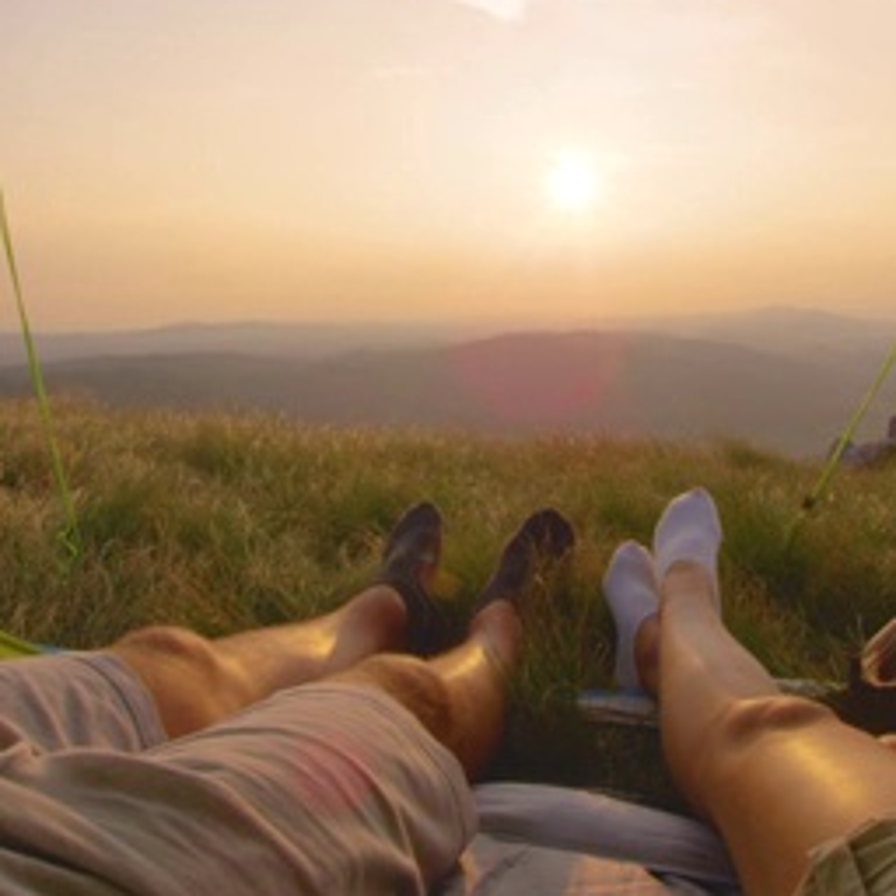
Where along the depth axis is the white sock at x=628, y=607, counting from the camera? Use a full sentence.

The white sock at x=628, y=607 has a depth from the camera of 5ft.

